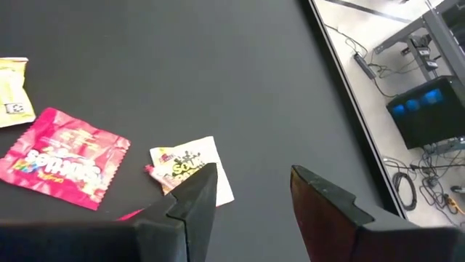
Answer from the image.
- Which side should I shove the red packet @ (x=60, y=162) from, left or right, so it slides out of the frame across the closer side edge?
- right
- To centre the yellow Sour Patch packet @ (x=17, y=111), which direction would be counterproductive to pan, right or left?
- right
